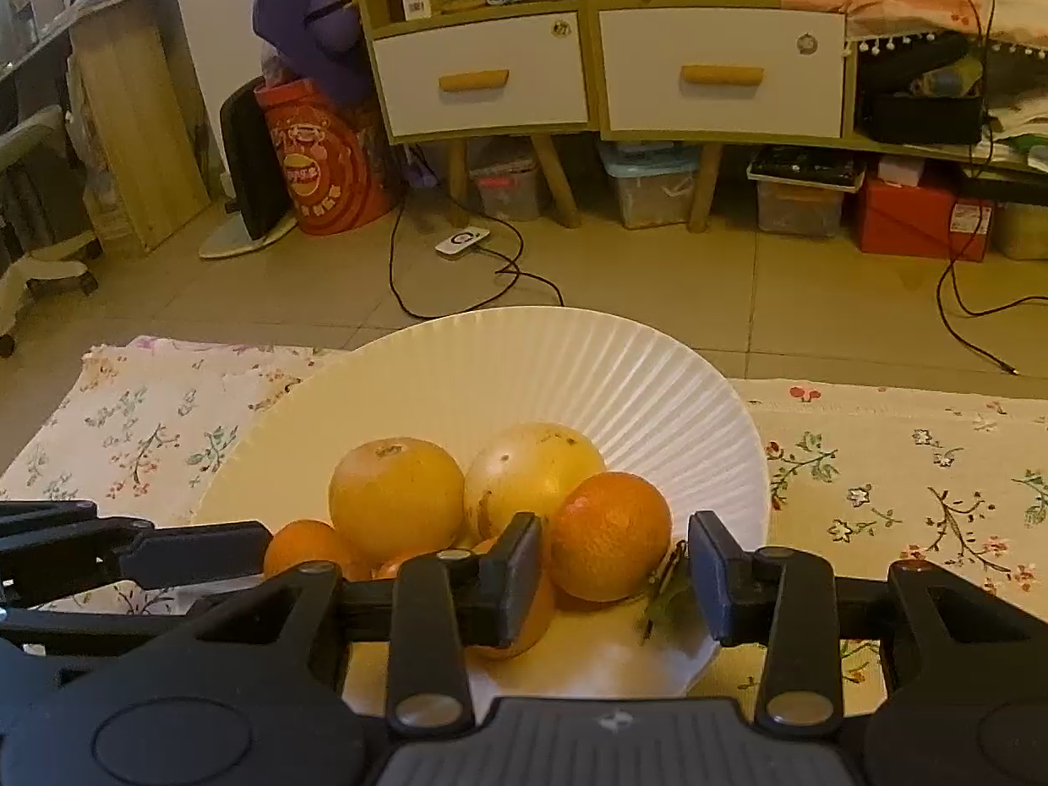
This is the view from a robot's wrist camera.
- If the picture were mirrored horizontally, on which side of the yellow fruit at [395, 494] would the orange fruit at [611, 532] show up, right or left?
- left
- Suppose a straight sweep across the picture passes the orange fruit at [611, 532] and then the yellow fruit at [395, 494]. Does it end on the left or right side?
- left
